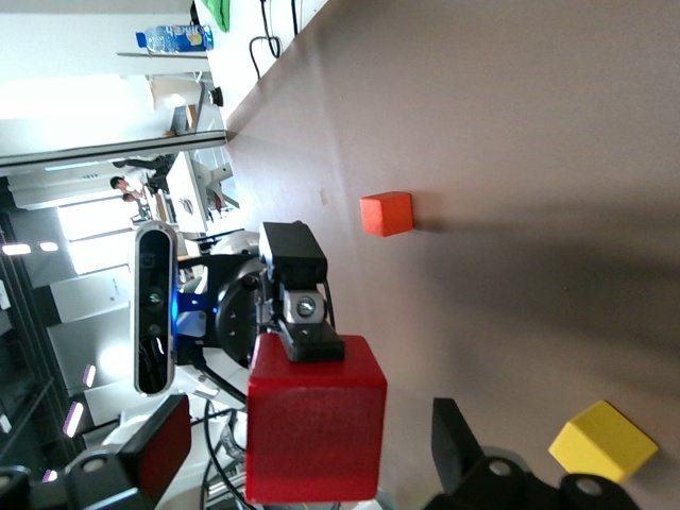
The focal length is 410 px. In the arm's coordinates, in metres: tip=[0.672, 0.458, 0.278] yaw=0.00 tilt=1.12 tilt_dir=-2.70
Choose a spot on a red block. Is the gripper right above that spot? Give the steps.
Red block: pixel (315, 413)
Spot straight below the gripper: (677, 247)
Error right in the picture ≈ -0.027 m
Error up in the picture ≈ -0.039 m
Picture right, in the arm's axes = (cos(yaw), sin(yaw)) = (cos(0.00), sin(0.00)) = (1.000, 0.000)
Picture up, in the arm's axes = (-sin(yaw), cos(yaw)) = (0.000, 1.000)
Move = error right × picture right + error up × picture up = -0.027 × (1.000, 0.000) + (-0.039) × (0.000, 1.000) = (-0.027, -0.039) m
New position = tip + move = (0.672, 0.458) + (-0.027, -0.039) = (0.645, 0.419) m
Length of the move = √((-0.027)² + (-0.039)²) = 0.047 m
Lined up (within 0.02 m)? 0.047 ≥ 0.02, so no
